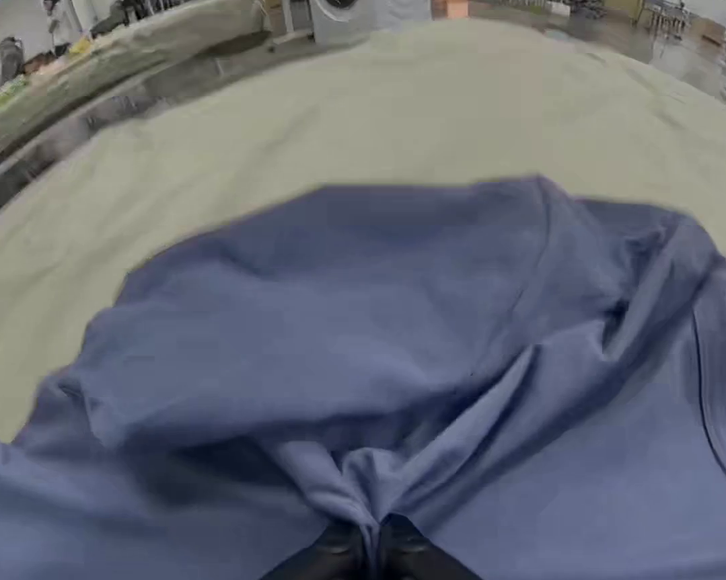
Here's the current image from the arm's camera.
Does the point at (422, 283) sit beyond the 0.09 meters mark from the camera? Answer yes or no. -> Yes.
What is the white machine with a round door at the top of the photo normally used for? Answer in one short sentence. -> It is normally used for washing clothes.
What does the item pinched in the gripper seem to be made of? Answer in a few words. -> Soft woven fabric
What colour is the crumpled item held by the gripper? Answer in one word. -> Blue
